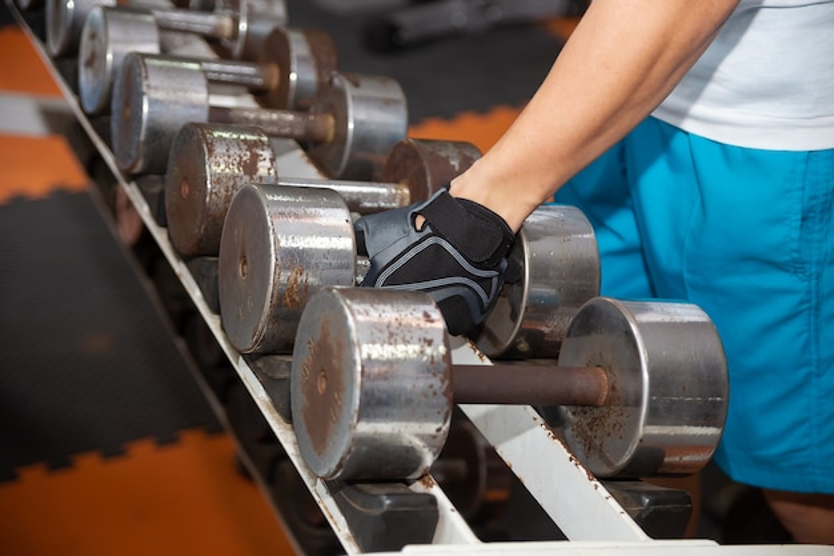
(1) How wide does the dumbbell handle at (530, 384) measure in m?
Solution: ~0.03 m
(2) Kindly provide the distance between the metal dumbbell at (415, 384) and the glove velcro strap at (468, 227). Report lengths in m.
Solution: ~0.18 m
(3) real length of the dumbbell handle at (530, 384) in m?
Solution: ~0.12 m
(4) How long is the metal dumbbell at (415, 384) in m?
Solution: ~0.32 m
